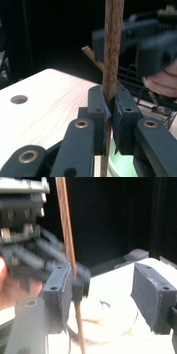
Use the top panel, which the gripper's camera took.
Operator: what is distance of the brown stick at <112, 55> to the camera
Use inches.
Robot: 3.2in
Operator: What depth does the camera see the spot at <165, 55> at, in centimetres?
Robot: 13.0cm
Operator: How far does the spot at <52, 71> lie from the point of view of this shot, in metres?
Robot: 0.689m
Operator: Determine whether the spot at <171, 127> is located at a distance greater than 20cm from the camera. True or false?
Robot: True
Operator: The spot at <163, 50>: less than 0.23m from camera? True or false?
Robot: True
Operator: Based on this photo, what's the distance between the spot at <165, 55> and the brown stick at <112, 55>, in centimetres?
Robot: 7.2cm
